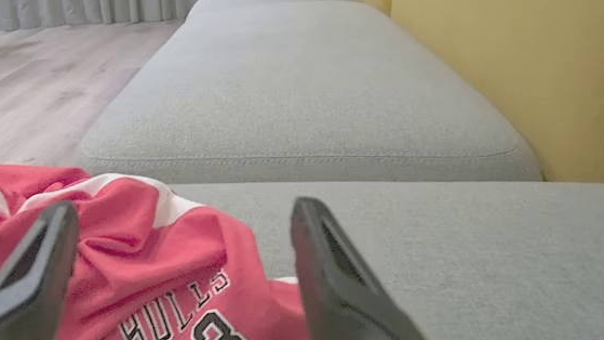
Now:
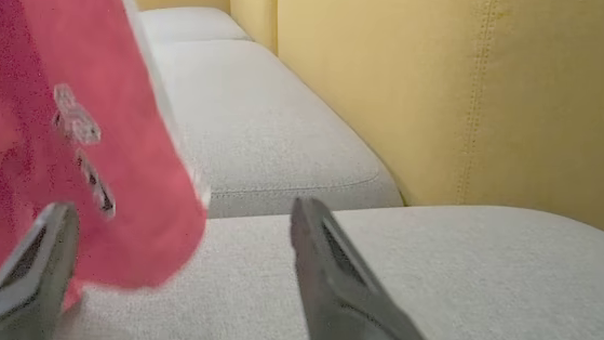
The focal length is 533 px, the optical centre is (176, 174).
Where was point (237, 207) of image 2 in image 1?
[357, 172]
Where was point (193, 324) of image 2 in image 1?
hidden
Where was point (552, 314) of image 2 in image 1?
out of view
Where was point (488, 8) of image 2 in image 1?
out of view
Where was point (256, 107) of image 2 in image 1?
[375, 69]
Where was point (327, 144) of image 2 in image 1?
[458, 111]
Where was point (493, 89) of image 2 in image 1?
out of view
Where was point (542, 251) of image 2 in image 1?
out of view
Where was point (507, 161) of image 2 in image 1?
out of view
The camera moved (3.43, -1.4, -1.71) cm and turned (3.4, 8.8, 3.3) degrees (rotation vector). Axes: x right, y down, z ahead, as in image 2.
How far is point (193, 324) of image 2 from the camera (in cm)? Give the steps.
Match in image 1: hidden, so can't triangulate
Estimated depth ≈ 32.3 cm
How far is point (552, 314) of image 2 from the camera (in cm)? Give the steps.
Match in image 1: out of view, so can't triangulate
Estimated depth ≈ 31.8 cm
